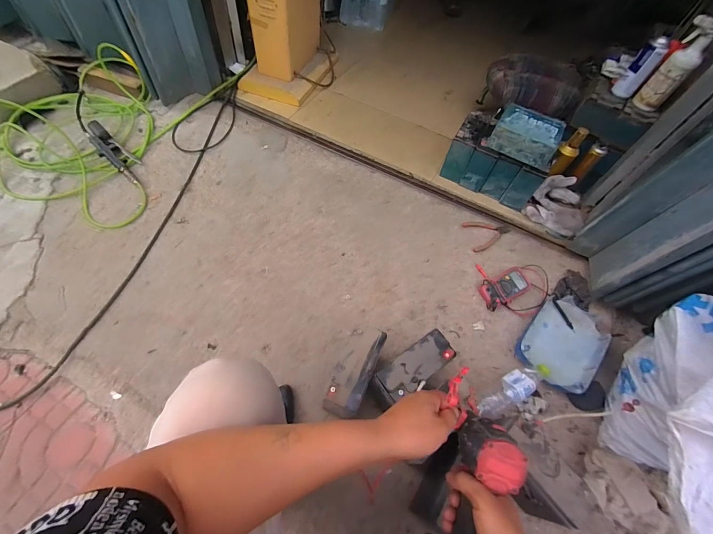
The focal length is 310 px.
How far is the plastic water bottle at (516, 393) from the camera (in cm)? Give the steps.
Edges: (477, 405), (547, 405)
Real size across the view ≈ 17.3 cm
Apparent size = 547 - 477 = 70 px
Depth = focal length × real size / apparent size = 310 × 17.3 / 70 = 76.6 cm
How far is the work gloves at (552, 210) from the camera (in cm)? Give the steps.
Edges: (558, 174), (558, 236)
Real size across the view ≈ 20.7 cm
Apparent size = 236 - 174 = 62 px
Depth = focal length × real size / apparent size = 310 × 20.7 / 62 = 103.5 cm
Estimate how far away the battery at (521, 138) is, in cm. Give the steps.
Edges: (497, 122), (557, 149)
Real size across the view ≈ 19.8 cm
Apparent size = √((557 - 497)² + (149 - 122)²) = 66 px
Depth = focal length × real size / apparent size = 310 × 19.8 / 66 = 93.0 cm
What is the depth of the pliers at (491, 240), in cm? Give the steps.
Edges: (461, 227), (511, 227)
Real size across the view ≈ 15.8 cm
Apparent size = 511 - 461 = 50 px
Depth = focal length × real size / apparent size = 310 × 15.8 / 50 = 98.0 cm
